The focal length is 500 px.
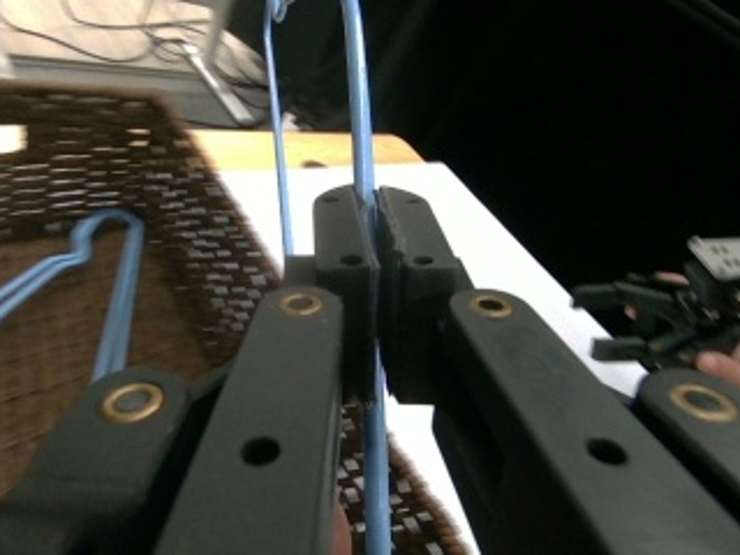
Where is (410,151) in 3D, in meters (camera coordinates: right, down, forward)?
(0.066, -0.211, 0.845)

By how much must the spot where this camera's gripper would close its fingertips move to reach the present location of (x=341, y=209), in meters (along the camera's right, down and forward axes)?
(-0.004, -0.011, 0.004)

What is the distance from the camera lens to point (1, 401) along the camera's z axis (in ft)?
0.895

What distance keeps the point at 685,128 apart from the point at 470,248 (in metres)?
0.823

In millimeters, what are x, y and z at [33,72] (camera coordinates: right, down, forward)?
(-1037, -632, 1471)

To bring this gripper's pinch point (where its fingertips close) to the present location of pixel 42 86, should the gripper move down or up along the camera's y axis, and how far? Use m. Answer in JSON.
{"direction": "up", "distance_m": 0.112}

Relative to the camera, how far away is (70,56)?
5.284 ft

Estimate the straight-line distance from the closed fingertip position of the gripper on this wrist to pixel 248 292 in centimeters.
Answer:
21.2

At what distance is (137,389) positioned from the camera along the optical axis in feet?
0.207

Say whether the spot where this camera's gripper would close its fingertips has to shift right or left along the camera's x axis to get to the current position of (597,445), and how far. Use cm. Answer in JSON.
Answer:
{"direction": "right", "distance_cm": 2.7}

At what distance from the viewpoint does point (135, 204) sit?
0.402 metres

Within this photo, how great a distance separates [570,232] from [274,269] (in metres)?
1.269

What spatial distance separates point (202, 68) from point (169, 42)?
0.640 feet

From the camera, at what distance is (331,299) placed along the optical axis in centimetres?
8.0

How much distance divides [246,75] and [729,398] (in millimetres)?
2320

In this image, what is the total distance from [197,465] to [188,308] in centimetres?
33.8

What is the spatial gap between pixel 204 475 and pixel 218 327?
304 millimetres

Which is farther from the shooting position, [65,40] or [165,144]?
[65,40]

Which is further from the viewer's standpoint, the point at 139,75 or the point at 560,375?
the point at 139,75

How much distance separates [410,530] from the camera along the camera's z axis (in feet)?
0.784

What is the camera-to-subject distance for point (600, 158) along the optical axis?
1.319 metres

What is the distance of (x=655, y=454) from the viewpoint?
54mm

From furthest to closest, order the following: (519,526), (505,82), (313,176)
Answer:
(505,82), (313,176), (519,526)

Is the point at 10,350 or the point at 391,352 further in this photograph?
the point at 10,350

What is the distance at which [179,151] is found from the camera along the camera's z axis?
13.37 inches

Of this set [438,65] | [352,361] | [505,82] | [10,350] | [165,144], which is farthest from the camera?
[438,65]

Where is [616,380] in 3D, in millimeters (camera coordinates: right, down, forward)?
(295, 124, 622)
